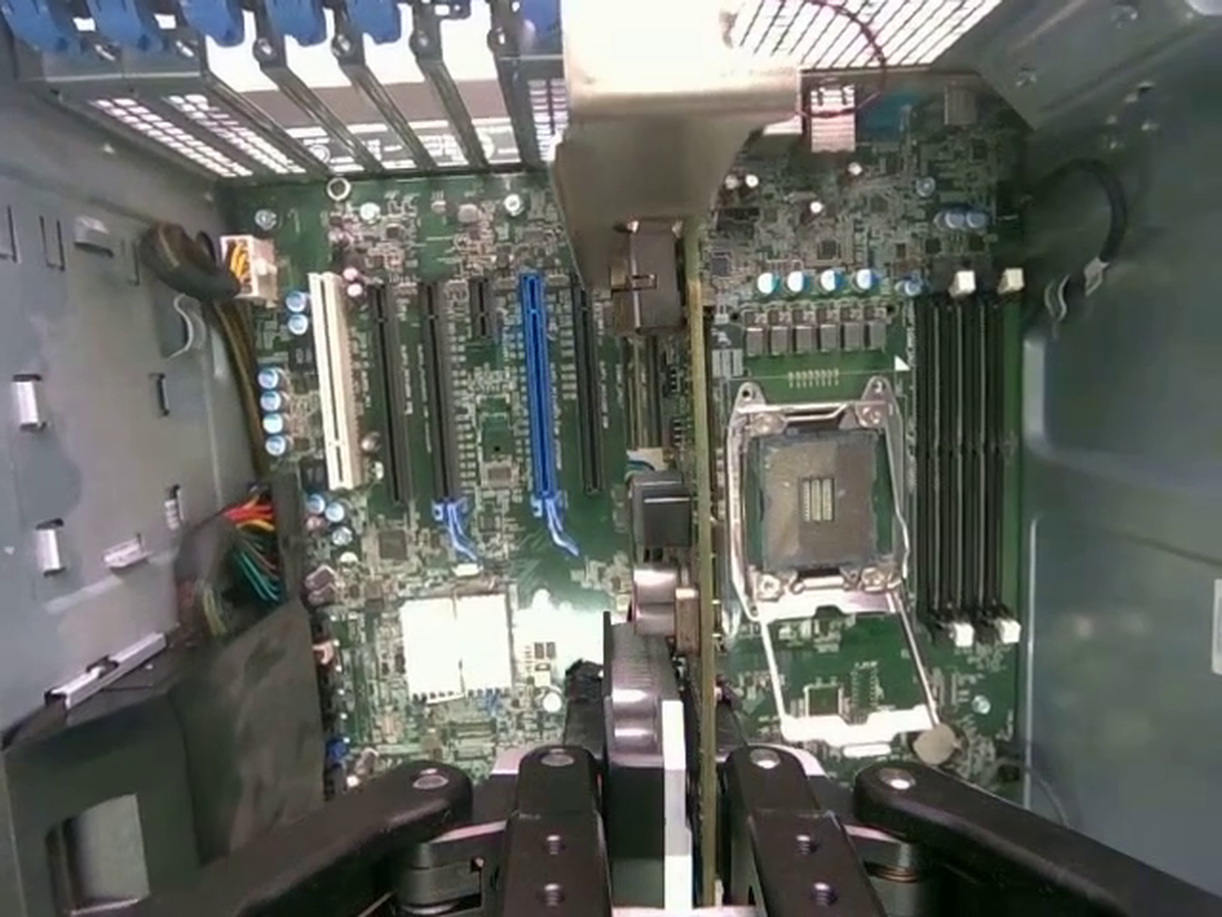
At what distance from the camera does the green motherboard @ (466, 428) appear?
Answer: 31.4 centimetres
